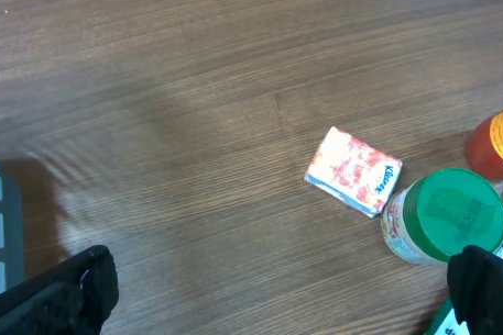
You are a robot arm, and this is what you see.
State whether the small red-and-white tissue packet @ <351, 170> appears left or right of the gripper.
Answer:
Right!
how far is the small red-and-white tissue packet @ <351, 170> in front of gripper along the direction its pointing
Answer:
Roughly 7.9 in ahead of the tips.
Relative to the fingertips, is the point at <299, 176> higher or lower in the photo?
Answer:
In the photo, the point at <299, 176> appears higher than the fingertips.
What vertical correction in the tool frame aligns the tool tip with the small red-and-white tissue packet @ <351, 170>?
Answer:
You'd move 3.6 in down.
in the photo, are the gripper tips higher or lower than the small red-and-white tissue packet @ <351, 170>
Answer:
In the photo, the gripper tips appear lower than the small red-and-white tissue packet @ <351, 170>.
